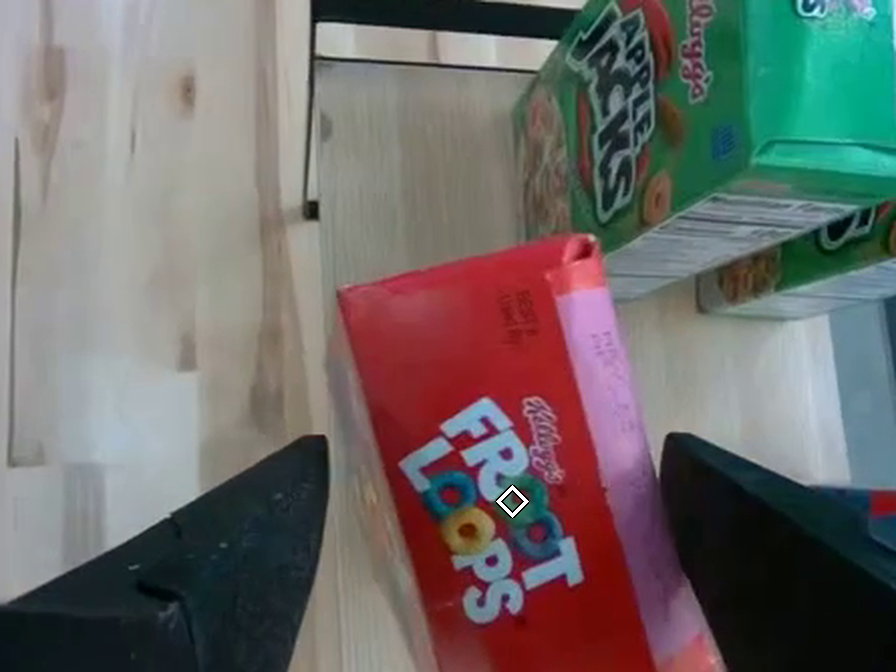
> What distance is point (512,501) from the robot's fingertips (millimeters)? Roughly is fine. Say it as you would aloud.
eighteen millimetres
